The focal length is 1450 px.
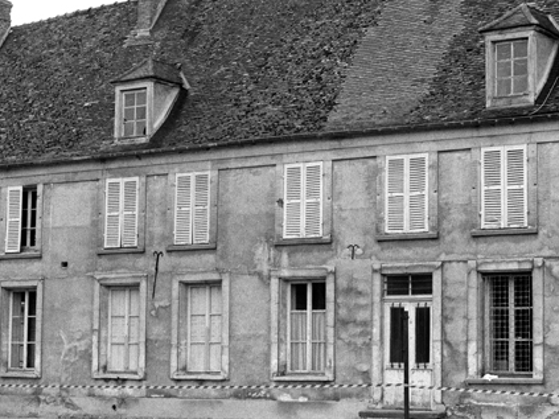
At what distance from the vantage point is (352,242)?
27378 mm

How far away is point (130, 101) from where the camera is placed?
3135 centimetres

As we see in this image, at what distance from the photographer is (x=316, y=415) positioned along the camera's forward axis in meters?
27.4

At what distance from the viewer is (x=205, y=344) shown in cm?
2928

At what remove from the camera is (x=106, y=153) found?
102ft

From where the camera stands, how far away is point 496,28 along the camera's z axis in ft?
85.8

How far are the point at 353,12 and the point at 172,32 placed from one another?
504 centimetres

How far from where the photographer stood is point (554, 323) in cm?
2488

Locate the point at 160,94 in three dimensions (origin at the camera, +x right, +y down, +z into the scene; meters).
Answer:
(-2.54, -2.46, 31.11)

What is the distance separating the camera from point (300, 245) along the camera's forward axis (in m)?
28.0

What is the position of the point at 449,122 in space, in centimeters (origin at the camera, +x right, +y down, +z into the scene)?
(308, -158, 2613)

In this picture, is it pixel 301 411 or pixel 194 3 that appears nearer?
pixel 301 411

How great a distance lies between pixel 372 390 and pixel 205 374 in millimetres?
3925

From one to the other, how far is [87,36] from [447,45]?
1068 cm

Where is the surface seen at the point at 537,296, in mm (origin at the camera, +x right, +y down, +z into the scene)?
(4481, 1520, 25091)

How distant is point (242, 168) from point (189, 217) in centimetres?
154

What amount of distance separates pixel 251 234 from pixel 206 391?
10.7 feet

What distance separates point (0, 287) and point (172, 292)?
4957 millimetres

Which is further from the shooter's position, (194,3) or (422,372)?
(194,3)

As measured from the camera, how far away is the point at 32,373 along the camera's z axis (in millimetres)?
31834

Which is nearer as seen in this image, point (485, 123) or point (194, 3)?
point (485, 123)
